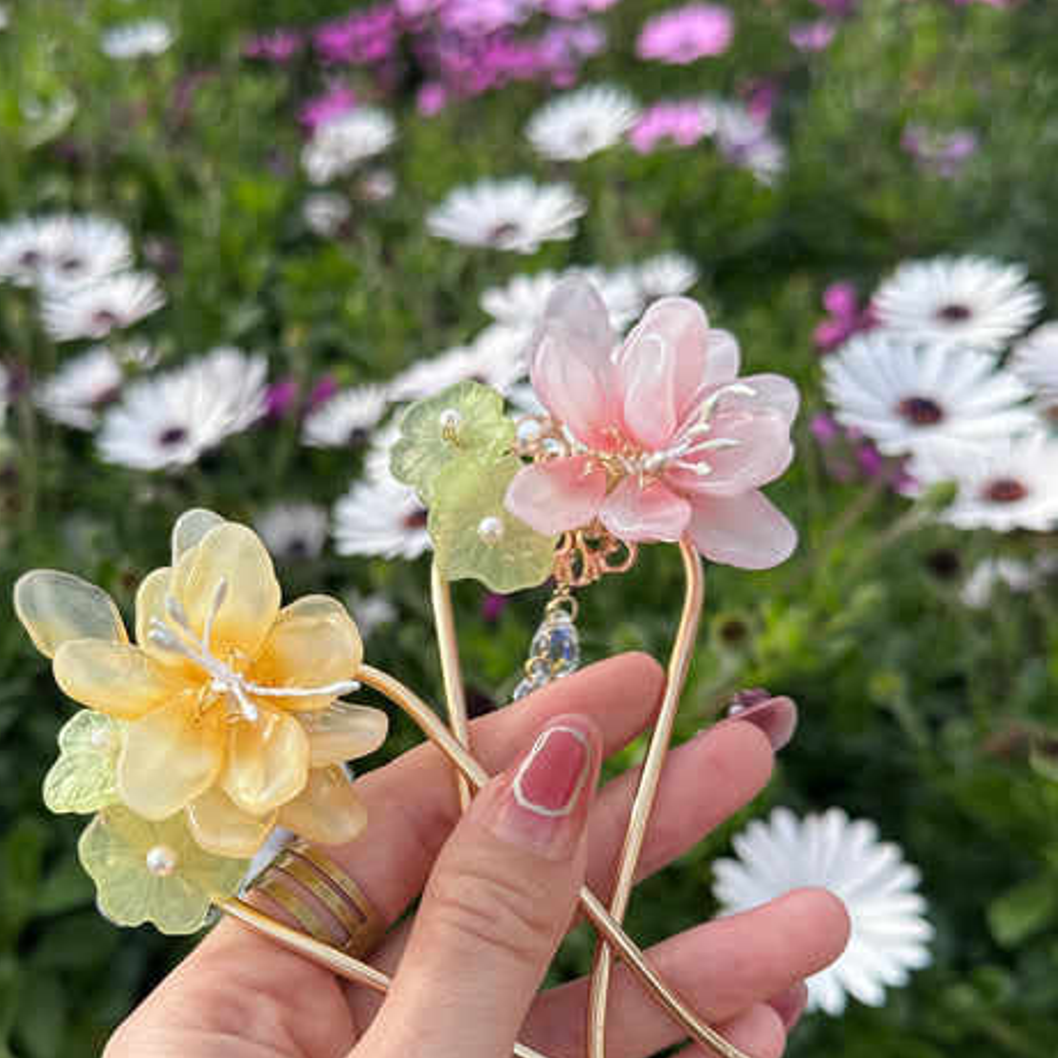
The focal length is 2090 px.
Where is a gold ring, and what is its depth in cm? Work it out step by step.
Position in the image: (322, 898)
Endpoints: (271, 859), (375, 942)
Apparent size = √((375 − 271)² + (942 − 859)²) = 133 px
Actual size ≈ 2.0 cm
Depth = focal length × actual size ÷ apparent size = 2090 × 2.0 ÷ 133 = 31.4 cm
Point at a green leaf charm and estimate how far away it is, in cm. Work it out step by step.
Position in the image: (154, 870)
Endpoints: (81, 843), (230, 896)
Apparent size = √((230 − 81)² + (896 − 843)²) = 158 px
Actual size ≈ 2.2 cm
Depth = focal length × actual size ÷ apparent size = 2090 × 2.2 ÷ 158 = 29.1 cm
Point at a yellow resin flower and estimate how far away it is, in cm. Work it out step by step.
Position in the image: (214, 691)
Endpoints: (30, 572), (361, 820)
Apparent size = √((361 − 30)² + (820 − 572)²) = 414 px
Actual size ≈ 5.8 cm
Depth = focal length × actual size ÷ apparent size = 2090 × 5.8 ÷ 414 = 29.3 cm
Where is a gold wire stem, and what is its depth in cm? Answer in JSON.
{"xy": [636, 845], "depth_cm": 34.0}
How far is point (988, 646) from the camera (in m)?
0.469
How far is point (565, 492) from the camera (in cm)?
31.5
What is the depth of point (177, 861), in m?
0.295
